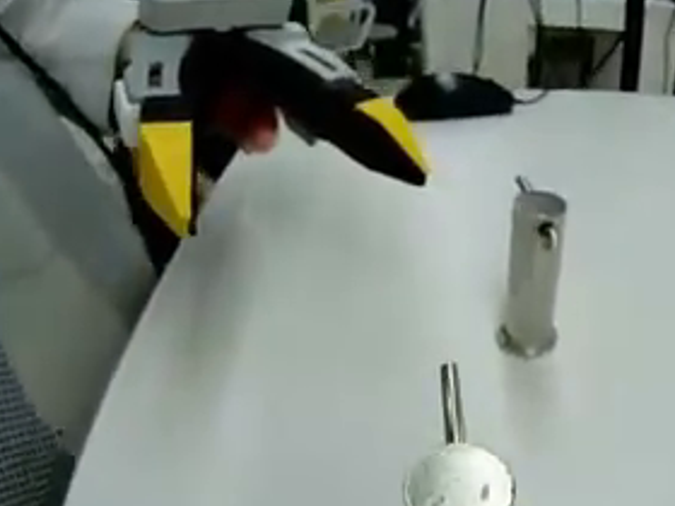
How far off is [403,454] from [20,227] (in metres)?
0.22

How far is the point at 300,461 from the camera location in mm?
167

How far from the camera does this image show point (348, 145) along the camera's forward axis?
228 millimetres

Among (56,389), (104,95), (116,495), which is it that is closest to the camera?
(116,495)

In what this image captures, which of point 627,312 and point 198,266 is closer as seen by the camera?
point 627,312

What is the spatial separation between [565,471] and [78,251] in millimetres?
262

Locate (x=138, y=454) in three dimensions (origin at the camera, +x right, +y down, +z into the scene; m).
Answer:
(-0.081, 0.075, 0.179)

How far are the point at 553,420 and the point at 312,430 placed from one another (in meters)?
0.09

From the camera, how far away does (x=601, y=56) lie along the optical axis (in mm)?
1865

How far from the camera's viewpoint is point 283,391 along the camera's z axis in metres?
0.20

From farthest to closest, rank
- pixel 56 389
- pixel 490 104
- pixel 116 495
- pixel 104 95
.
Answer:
1. pixel 490 104
2. pixel 104 95
3. pixel 56 389
4. pixel 116 495

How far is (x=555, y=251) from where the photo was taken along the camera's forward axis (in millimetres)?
163

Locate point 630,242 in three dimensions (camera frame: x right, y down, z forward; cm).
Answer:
(15.7, -0.9, 24.6)

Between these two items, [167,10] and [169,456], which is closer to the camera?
[169,456]

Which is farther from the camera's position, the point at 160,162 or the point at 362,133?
the point at 362,133

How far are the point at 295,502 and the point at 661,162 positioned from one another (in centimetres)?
34.7

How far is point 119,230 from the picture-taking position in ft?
0.95

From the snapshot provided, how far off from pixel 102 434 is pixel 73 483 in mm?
26

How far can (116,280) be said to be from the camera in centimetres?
28.0

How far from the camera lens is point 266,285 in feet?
0.85

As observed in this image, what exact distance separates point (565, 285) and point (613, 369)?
5.7 centimetres

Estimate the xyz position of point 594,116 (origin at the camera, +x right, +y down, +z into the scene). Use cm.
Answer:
(22.9, -13.2, 41.8)

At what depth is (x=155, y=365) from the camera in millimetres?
222
